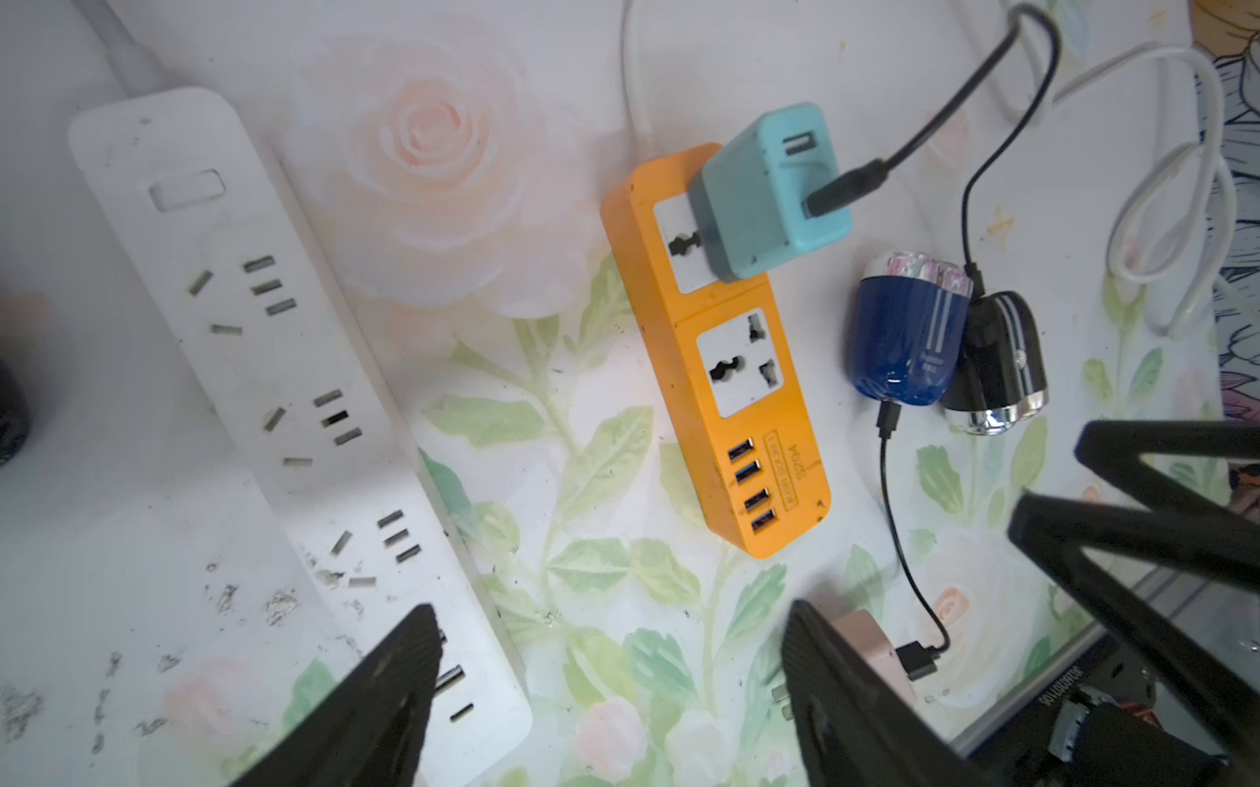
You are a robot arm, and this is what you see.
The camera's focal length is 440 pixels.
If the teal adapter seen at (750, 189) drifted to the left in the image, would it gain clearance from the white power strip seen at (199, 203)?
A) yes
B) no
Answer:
B) no
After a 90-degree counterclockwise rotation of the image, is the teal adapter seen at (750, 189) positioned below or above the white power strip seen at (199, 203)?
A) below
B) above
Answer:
B) above
